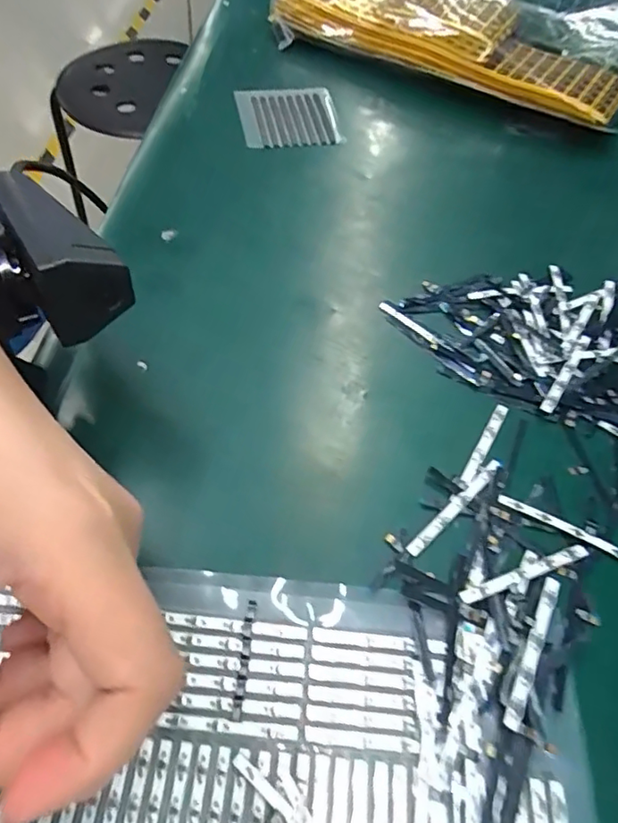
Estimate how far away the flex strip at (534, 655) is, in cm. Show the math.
Opposite edges: (551, 577), (511, 731)
Actual size ≈ 5.8 cm
Size in the image = √((551 - 511)² + (731 - 577)²) = 159 px
Focal length ≈ 550 px
Depth = focal length × actual size / size in the image = 550 × 5.8 / 159 = 20.1 cm
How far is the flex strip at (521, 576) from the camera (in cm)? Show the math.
Opposite edges: (459, 599), (585, 548)
Actual size ≈ 5.4 cm
Size in the image = √((585 - 459)² + (599 - 548)²) = 136 px
Depth = focal length × actual size / size in the image = 550 × 5.4 / 136 = 21.8 cm
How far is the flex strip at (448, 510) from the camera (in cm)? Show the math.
Opposite edges: (496, 460), (410, 556)
Actual size ≈ 5.4 cm
Size in the image = √((496 - 410)² + (556 - 460)²) = 129 px
Depth = focal length × actual size / size in the image = 550 × 5.4 / 129 = 23.0 cm
